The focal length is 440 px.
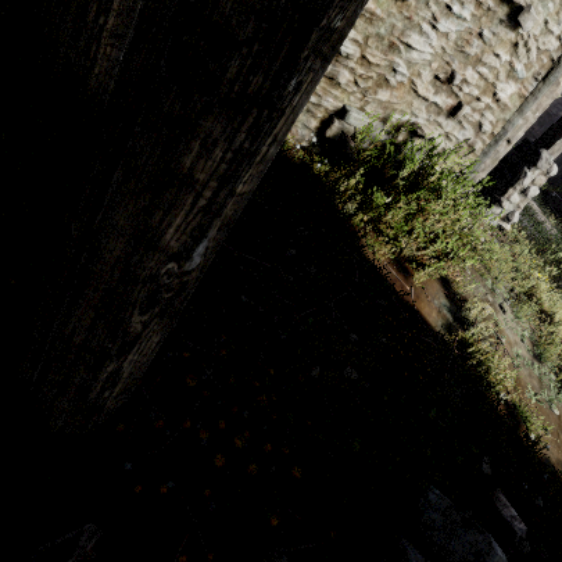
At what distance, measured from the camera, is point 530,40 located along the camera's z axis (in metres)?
4.32

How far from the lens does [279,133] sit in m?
1.12

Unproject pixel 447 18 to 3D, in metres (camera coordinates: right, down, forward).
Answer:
(1.52, -2.39, 3.76)

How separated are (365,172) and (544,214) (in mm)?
8214

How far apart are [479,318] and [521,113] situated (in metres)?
2.83

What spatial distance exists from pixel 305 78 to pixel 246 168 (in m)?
0.27

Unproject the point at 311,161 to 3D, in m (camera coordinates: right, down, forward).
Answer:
(0.31, -1.16, 4.19)

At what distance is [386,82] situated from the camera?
4065mm

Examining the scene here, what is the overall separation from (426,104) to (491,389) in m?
2.91

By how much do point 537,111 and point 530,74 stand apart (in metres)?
0.56

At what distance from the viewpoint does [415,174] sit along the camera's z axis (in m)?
4.29

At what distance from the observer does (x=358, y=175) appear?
14.0 feet

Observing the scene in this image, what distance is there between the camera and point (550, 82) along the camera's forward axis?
4836mm

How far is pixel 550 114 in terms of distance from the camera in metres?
16.0

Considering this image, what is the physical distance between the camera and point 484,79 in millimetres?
4500

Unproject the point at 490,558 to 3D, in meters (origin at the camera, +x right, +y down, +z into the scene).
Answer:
(1.04, 1.36, 2.18)

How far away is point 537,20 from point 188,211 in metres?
4.80

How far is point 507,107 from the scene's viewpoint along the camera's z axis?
196 inches
